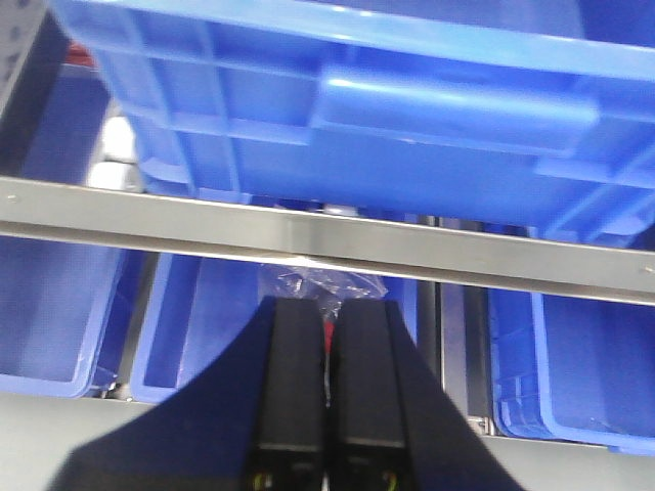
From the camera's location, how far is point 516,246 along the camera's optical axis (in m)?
0.335

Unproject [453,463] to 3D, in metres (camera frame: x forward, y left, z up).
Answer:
(0.067, -0.018, -0.032)

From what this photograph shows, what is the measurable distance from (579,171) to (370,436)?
23.4 cm

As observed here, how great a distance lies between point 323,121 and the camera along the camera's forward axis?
0.219m

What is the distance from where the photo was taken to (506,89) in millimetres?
206

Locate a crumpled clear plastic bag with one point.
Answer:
[317,285]

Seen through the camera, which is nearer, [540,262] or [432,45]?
[432,45]

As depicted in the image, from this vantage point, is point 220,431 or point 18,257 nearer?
point 220,431

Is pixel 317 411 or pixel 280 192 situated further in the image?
pixel 280 192

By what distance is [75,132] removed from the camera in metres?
0.400

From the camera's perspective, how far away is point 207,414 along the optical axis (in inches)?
2.94

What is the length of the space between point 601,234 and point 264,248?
0.231 metres

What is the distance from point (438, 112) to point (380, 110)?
0.024 m

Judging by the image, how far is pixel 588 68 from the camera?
189mm

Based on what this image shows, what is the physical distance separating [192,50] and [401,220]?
190 millimetres

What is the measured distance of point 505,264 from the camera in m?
0.367

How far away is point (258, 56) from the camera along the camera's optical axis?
0.694 ft

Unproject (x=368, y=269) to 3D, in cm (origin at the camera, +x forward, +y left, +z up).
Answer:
(38.2, -4.0, -3.5)
